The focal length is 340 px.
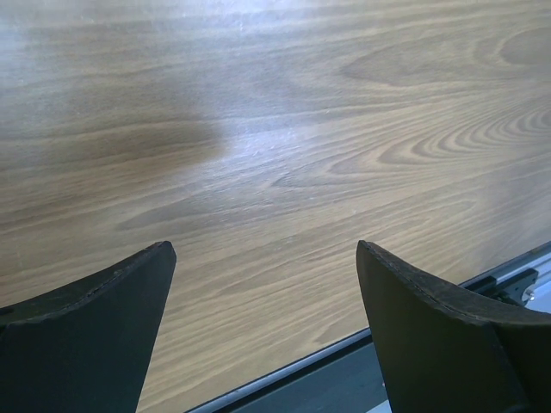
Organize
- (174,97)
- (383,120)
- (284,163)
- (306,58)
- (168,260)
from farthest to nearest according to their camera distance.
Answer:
(383,120) > (284,163) > (306,58) > (174,97) > (168,260)

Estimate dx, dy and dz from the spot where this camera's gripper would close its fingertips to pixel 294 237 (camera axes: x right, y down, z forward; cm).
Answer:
(1.8, 0.3, 10.2)

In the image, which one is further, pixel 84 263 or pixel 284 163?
pixel 284 163

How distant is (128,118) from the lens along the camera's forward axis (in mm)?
169

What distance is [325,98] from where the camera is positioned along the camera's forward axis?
21.6 cm

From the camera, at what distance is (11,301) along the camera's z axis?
0.587ft

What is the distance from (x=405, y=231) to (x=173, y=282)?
209 millimetres

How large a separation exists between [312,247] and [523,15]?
25.1 centimetres

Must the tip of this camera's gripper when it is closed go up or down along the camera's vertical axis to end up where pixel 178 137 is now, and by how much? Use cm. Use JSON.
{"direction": "up", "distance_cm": 5.7}

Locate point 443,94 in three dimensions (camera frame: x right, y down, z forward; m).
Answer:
(0.130, -0.092, 0.262)

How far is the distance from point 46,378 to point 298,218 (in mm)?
190

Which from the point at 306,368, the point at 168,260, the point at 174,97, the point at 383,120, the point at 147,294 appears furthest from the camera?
the point at 306,368

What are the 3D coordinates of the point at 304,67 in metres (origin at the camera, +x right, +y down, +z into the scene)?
(0.016, -0.086, 0.201)

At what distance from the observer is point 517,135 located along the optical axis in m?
0.331

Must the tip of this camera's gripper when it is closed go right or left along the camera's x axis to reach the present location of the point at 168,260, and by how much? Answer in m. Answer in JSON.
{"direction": "left", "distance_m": 0.042}

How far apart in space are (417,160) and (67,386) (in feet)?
0.898

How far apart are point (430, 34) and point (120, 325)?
257mm

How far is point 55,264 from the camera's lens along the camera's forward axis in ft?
0.595

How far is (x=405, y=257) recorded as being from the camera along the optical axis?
0.329 m

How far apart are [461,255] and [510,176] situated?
0.099 m

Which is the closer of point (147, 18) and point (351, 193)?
point (147, 18)

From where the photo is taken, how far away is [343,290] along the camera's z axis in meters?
0.305

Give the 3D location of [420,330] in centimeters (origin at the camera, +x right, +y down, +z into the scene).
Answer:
(3.7, 3.1, 8.6)

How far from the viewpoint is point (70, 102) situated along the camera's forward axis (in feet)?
0.510

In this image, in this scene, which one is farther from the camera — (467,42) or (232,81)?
(467,42)

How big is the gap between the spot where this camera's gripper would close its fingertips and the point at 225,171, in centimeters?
7.4

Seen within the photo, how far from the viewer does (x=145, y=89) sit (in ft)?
0.550
